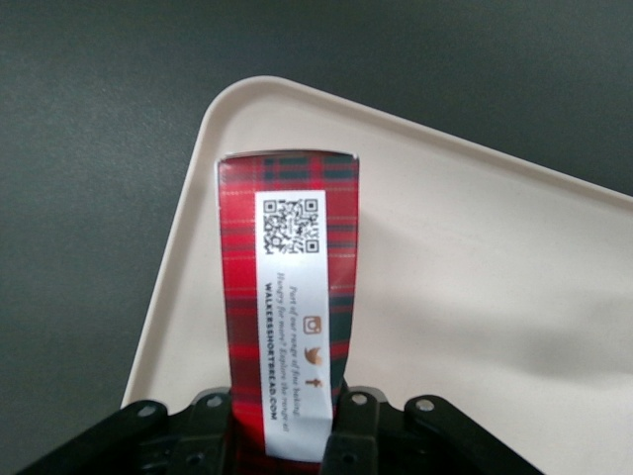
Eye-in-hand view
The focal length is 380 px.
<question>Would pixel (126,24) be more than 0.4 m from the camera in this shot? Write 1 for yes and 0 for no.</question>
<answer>0</answer>
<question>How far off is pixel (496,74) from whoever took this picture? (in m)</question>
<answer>about 0.225 m</answer>
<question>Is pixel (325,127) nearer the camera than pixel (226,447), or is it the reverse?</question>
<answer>pixel (226,447)</answer>
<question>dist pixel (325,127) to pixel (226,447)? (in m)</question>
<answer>about 0.168 m</answer>
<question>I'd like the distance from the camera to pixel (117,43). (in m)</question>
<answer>about 0.200 m</answer>
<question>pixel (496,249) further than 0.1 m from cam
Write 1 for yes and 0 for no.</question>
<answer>1</answer>
